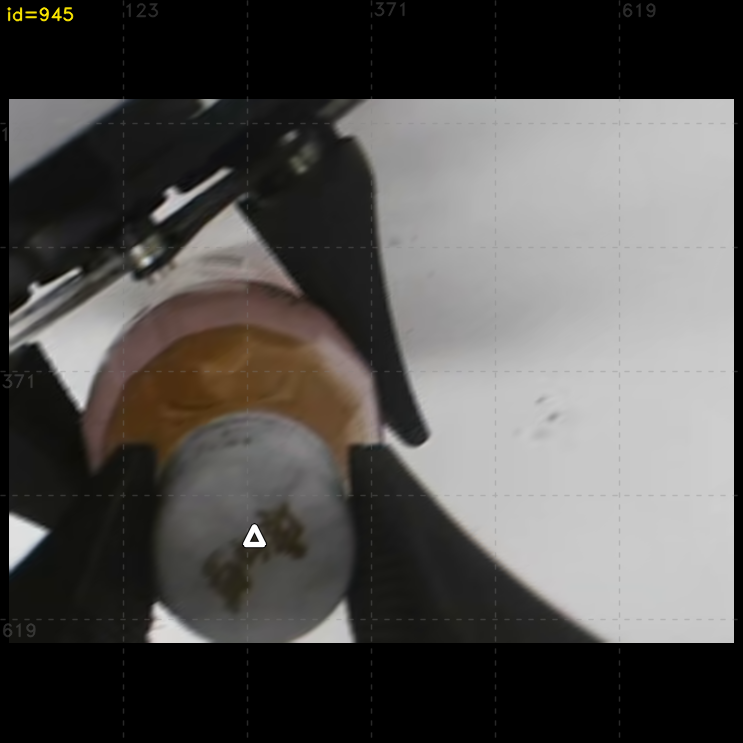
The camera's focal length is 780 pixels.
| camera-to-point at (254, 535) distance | 10.4 cm |
